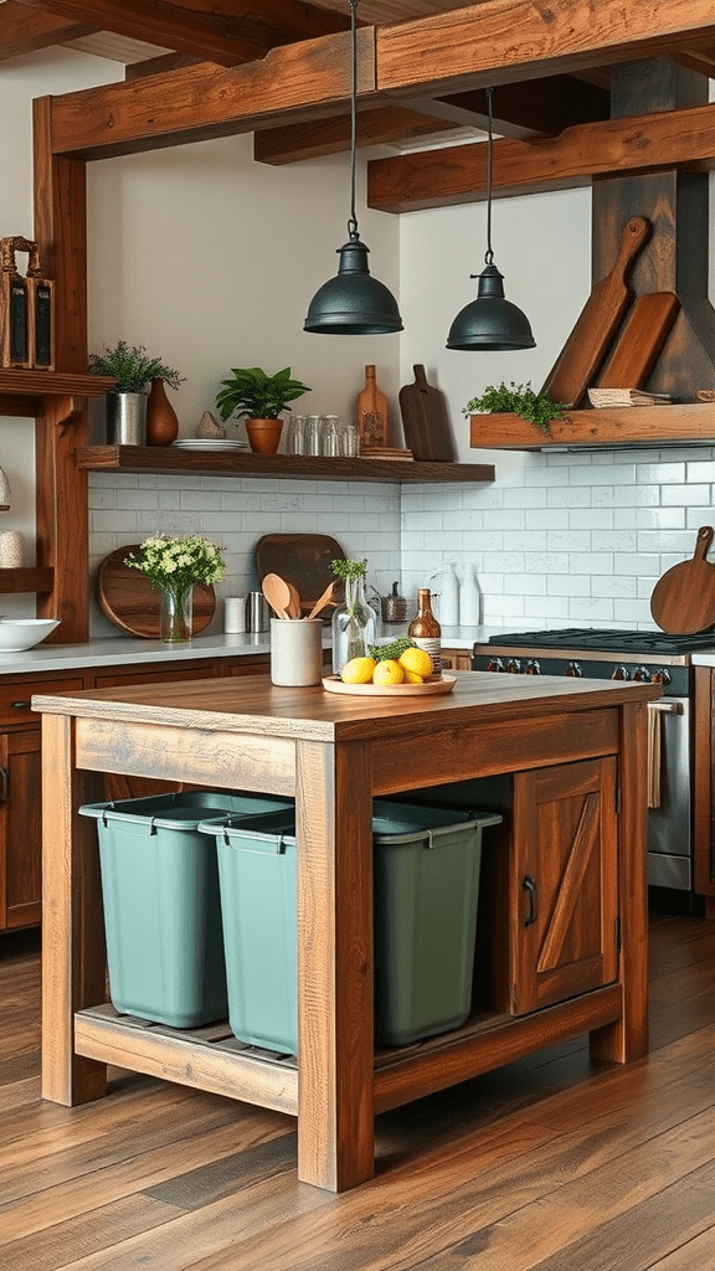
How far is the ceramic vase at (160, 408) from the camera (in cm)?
637.5
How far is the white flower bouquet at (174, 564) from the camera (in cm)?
615.2
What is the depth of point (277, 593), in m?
4.207
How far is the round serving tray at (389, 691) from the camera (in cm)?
396.9
